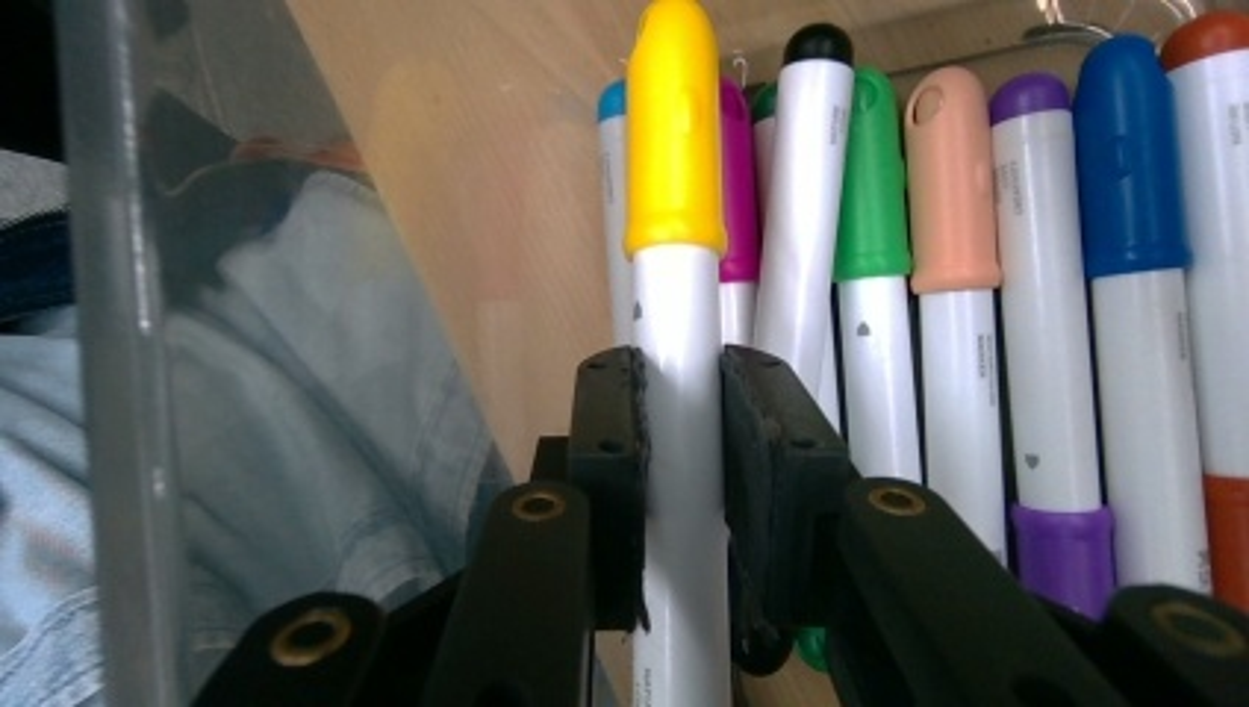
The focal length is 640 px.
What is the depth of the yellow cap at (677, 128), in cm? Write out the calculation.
Actual span ≈ 1.5 cm
Edges: (628, 128), (720, 128)
Apparent span = 720 - 628 = 92 px
Distance = focal length × actual span / apparent span = 640 × 1.5 / 92 = 10.4 cm
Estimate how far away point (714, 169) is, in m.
0.102
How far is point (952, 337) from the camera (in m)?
0.133
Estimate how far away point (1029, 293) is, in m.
0.128
